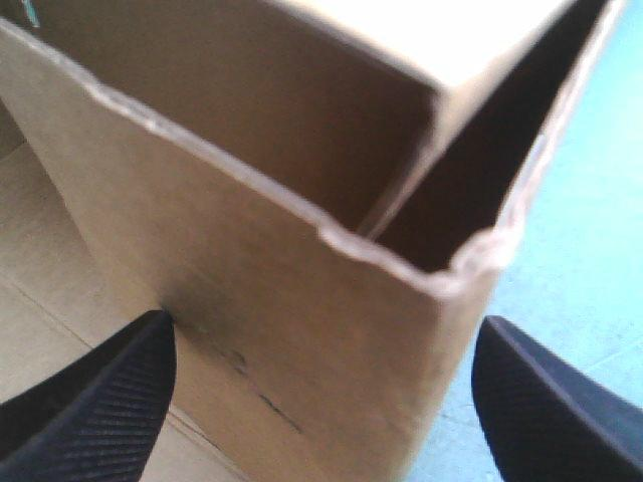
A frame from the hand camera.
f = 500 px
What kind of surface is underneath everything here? A beige and turquoise surface with faint lines
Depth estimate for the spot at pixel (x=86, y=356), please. About 3.7 inches.
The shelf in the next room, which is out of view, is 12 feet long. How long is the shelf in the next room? The shelf in the next room is 12 feet long.
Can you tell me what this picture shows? A close-up of an open brown cardboard box on a beige and turquoise surface, with two dark gripper fingers at the lower corners.
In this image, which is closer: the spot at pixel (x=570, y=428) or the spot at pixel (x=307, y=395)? The spot at pixel (x=570, y=428).
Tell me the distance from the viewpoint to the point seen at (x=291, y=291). About 3.1 inches.
